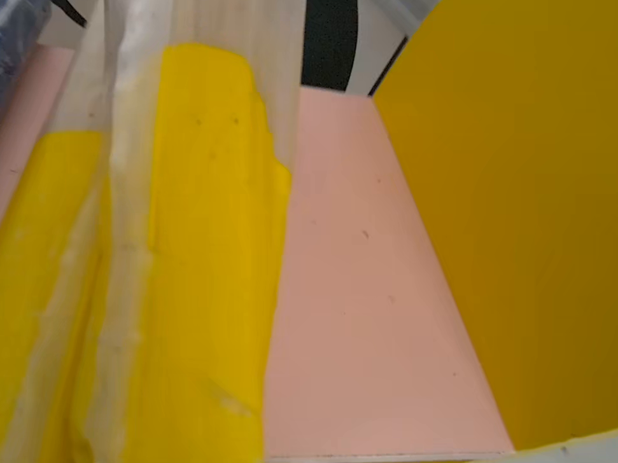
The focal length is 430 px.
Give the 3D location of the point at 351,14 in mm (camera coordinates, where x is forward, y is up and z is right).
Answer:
(412, 179, 30)

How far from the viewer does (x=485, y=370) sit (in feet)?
0.697

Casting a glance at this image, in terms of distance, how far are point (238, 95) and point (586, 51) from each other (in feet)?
0.520

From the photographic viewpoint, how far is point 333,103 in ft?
0.908

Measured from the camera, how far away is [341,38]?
1.399 feet

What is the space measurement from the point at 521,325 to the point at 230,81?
0.544 ft

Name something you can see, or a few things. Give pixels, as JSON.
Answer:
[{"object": "yellow-ended spaghetti bag", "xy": [193, 276]}]

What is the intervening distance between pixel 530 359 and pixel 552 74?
4.16 inches

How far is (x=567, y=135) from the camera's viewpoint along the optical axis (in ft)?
0.653

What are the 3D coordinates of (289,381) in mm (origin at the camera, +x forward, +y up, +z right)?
(167, -54, -9)

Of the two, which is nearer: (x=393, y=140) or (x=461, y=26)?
(x=461, y=26)

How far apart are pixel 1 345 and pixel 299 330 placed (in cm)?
11.3

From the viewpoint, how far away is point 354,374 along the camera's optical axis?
0.594 feet

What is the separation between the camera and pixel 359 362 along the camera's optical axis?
0.185 metres

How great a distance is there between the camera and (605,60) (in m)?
0.190

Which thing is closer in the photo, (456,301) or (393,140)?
(456,301)

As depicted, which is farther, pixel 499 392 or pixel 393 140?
pixel 393 140

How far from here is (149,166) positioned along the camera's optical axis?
0.074 metres
